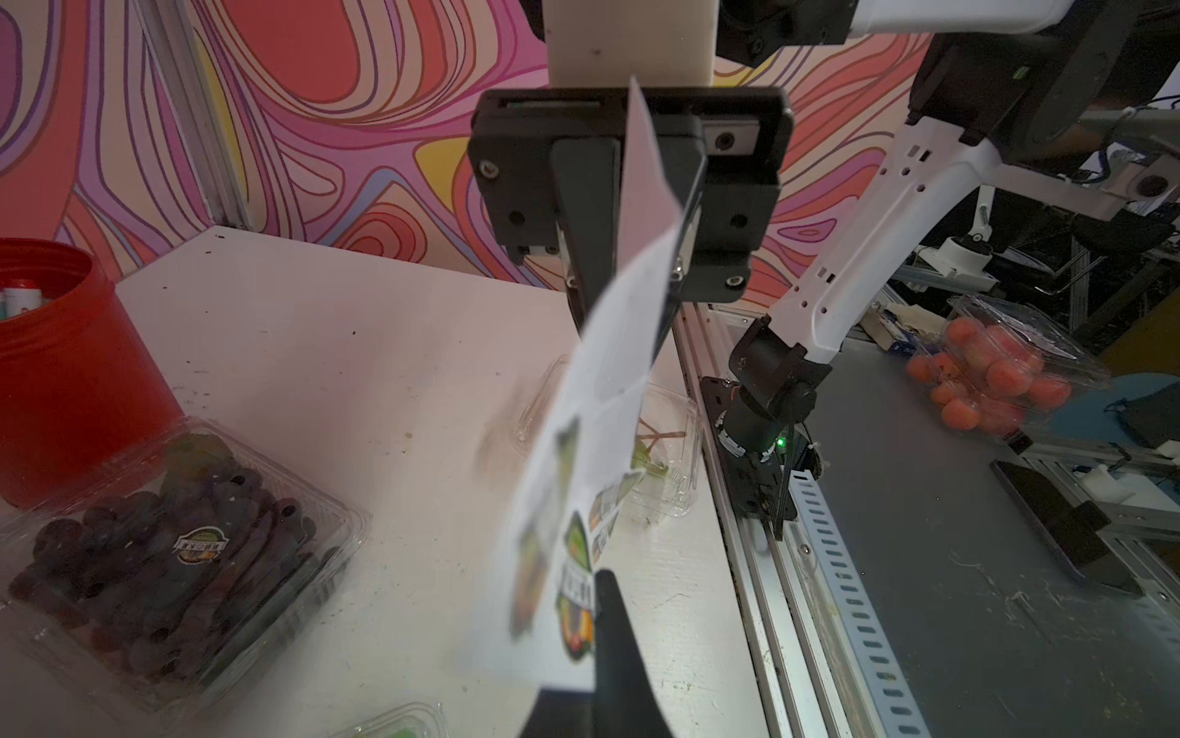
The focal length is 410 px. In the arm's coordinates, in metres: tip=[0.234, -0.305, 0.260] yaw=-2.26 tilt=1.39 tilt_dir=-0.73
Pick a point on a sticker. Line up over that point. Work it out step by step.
Sticker: at (198, 547)
Where the gripper would land: below the picture
Gap right in the picture ≈ -0.207 m
Gap up in the picture ≈ 0.089 m
Picture right, in the arm's axes = (cos(yaw), sin(yaw)) = (cos(-2.26), sin(-2.26)) = (-0.636, -0.772)
Picture up, in the arm's axes = (-sin(yaw), cos(yaw)) = (0.772, -0.636)
Move = gap right × picture right + gap up × picture up = -0.207 × (-0.636, -0.772) + 0.089 × (0.772, -0.636) = (0.200, 0.103) m
New position = tip + move = (0.234, -0.305) + (0.200, 0.103) = (0.434, -0.202) m
Distance to move = √(0.200² + 0.103²) = 0.225 m
Lined up to begin with (within 0.02 m)? 0.225 ≥ 0.02, so no
